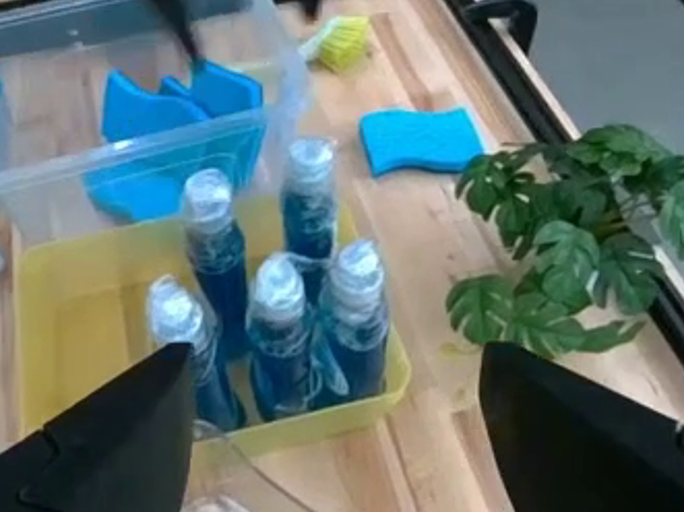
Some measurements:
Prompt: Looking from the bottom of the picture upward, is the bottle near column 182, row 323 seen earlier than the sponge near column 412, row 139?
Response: Yes.

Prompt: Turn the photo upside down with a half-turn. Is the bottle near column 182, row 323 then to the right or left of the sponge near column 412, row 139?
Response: Right.

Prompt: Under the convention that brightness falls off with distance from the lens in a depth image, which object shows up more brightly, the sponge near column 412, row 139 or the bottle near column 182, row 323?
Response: The bottle.

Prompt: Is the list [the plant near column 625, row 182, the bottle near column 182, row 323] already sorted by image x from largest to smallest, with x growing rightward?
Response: Yes.

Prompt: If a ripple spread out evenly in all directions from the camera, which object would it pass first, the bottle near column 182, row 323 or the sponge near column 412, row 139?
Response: The bottle.

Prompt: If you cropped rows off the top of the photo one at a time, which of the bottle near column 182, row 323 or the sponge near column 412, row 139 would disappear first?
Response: The sponge.

